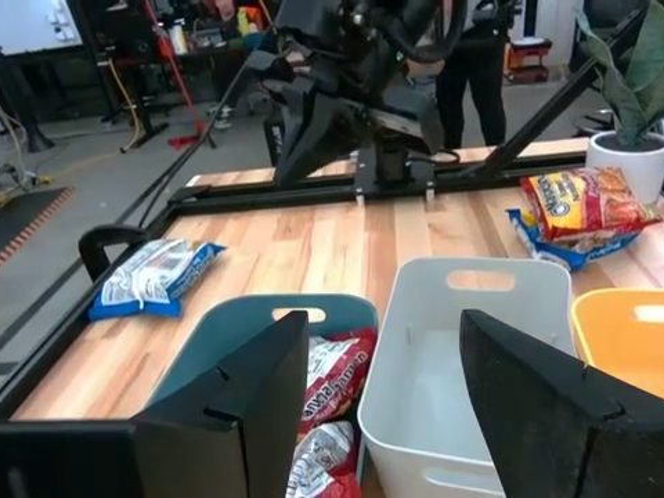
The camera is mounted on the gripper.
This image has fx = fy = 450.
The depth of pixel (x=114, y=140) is four hundred seventy-eight centimetres.
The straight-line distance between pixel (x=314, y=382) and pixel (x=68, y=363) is thirty-one centimetres.
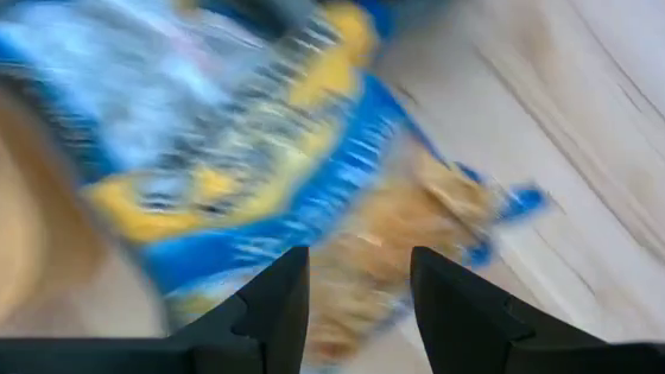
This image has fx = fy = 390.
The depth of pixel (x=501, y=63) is twenty-six centimetres.
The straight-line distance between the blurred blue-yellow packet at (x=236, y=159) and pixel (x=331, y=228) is four centimetres.
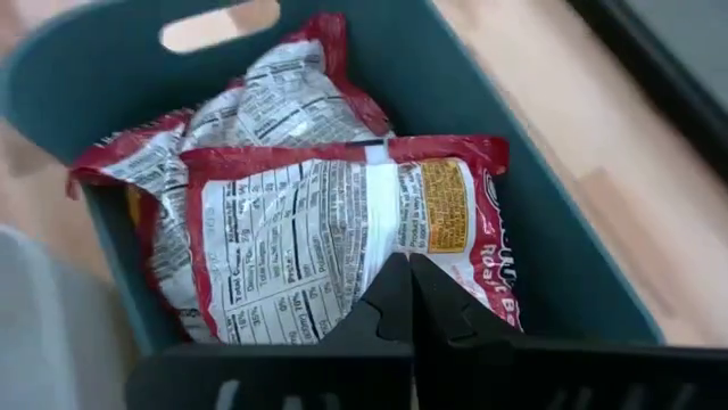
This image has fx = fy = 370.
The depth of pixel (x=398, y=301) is eight centimetres.
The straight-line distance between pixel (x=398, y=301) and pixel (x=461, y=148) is eight centimetres.
